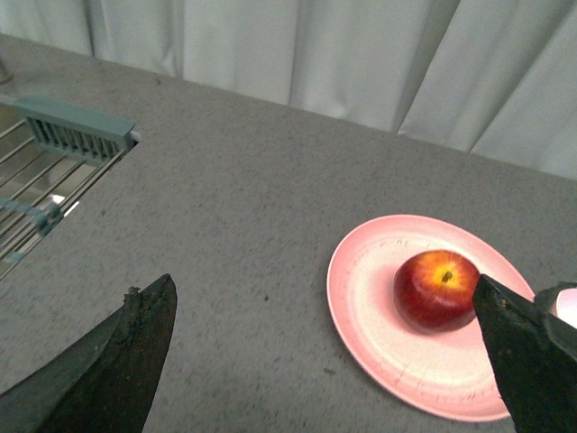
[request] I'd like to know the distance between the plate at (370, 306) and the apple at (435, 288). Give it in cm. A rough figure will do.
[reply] Approximately 8cm
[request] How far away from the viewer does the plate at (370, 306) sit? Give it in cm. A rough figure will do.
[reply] Approximately 38cm
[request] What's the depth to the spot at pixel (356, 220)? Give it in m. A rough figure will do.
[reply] Approximately 0.47m
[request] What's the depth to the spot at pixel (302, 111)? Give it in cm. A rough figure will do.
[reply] Approximately 65cm
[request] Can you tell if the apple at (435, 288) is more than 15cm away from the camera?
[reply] Yes
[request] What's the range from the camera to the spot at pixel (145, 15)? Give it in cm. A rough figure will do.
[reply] Approximately 62cm
